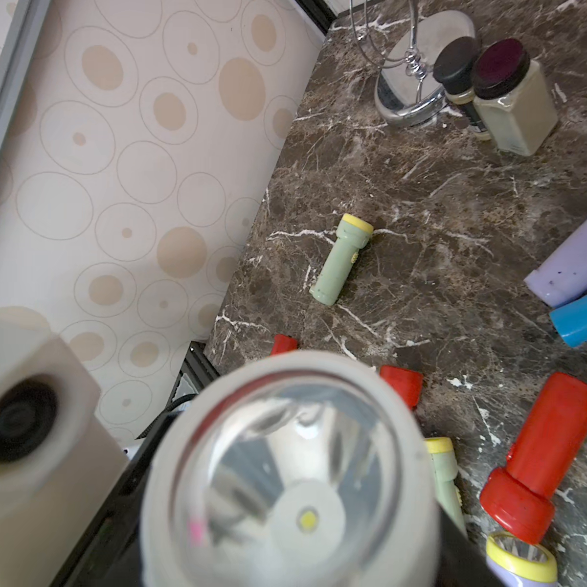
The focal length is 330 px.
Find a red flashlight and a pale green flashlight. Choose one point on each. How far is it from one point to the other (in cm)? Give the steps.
Red flashlight: pixel (521, 485), depth ~ 25.4 cm
Pale green flashlight: pixel (355, 231), depth ~ 43.6 cm
Gap across the image ~ 23.6 cm
Depth gap = 43.6 - 25.4 = 18.2 cm
Distance = sqrt(gap across the image**2 + depth gap**2) = sqrt(23.6**2 + 18.2**2) = 29.8 cm
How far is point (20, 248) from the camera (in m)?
0.534
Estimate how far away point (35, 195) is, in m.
0.526
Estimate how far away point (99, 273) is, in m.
0.611
